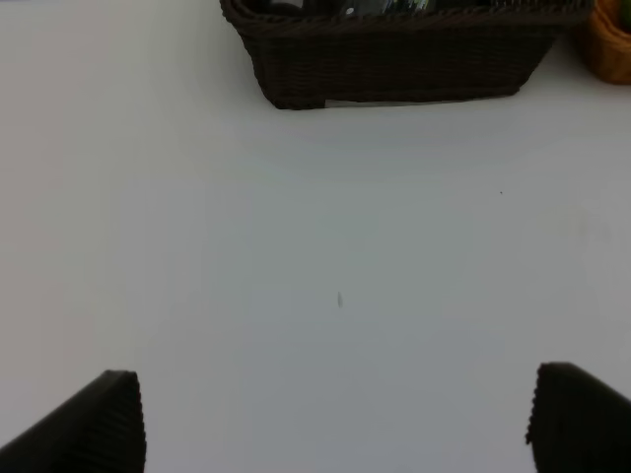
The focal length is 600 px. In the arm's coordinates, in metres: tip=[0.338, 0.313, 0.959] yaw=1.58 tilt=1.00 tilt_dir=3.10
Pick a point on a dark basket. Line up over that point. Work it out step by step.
Dark basket: pixel (394, 59)
Where the gripper would land: below the picture
Gap right in the picture ≈ 0.077 m
Gap up in the picture ≈ 0.360 m
Picture right, in the arm's axes = (cos(yaw), sin(yaw)) = (cos(1.58), sin(1.58)) = (-0.009, 1.000)
Picture up, in the arm's axes = (-sin(yaw), cos(yaw)) = (-1.000, -0.009)
Move = gap right × picture right + gap up × picture up = 0.077 × (-0.009, 1.000) + 0.360 × (-1.000, -0.009) = (-0.361, 0.074) m
New position = tip + move = (0.338, 0.313) + (-0.361, 0.074) = (-0.023, 0.387) m
Length of the move = √((-0.361)² + 0.074²) = 0.369 m
Lined up before moving (within 0.02 m)? 0.369 ≥ 0.02, so no
